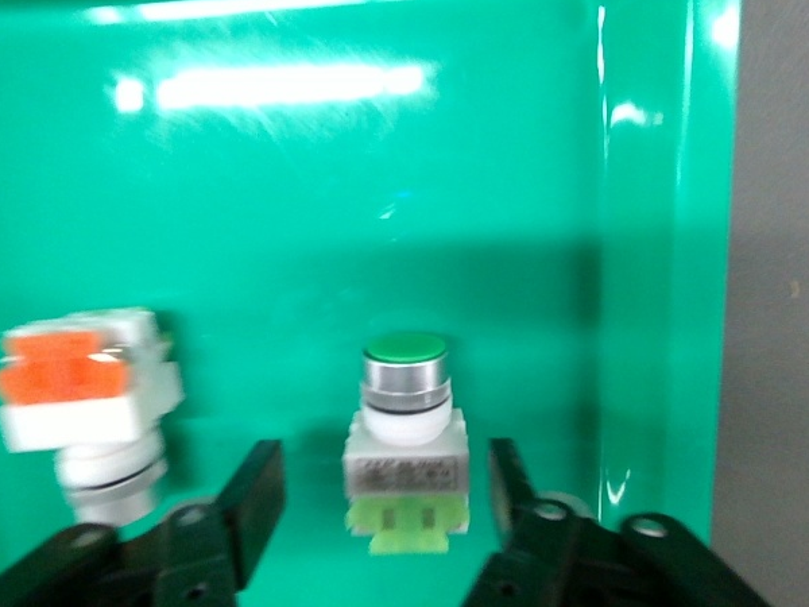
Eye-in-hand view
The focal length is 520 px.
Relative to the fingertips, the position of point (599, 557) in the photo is lower.
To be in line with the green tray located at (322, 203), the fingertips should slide 0.020 meters left.
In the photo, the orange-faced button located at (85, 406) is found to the left of the gripper.
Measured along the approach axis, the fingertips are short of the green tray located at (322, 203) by 0.008 meters.
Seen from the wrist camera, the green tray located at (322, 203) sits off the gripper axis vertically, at 0.089 meters up.
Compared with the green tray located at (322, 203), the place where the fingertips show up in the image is lower.
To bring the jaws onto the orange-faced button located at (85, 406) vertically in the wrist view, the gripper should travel 0.029 meters up.
